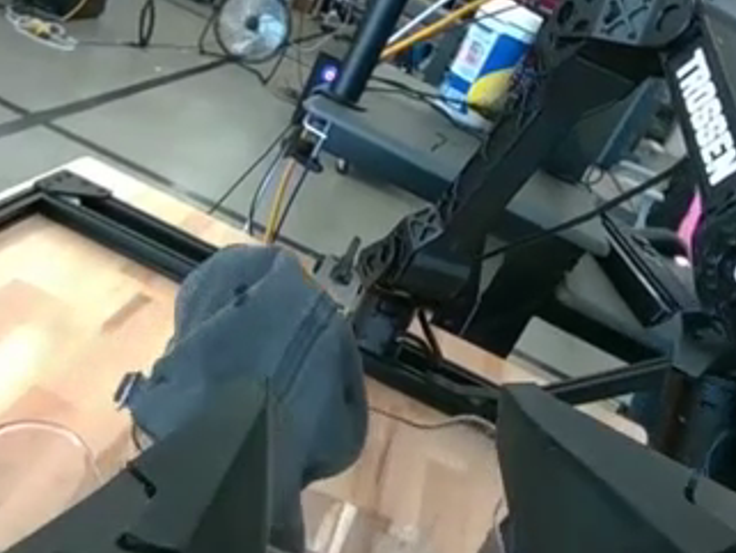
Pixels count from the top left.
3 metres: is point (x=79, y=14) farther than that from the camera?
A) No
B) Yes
B
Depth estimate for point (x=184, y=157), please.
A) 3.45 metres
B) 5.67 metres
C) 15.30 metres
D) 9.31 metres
A
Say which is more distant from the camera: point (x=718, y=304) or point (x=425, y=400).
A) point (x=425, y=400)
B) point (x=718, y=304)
A
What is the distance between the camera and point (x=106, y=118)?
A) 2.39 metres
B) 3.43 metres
B
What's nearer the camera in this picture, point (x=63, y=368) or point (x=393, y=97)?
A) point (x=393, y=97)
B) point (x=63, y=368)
B
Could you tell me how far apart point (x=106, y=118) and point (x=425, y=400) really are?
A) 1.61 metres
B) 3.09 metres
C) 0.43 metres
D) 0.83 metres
B
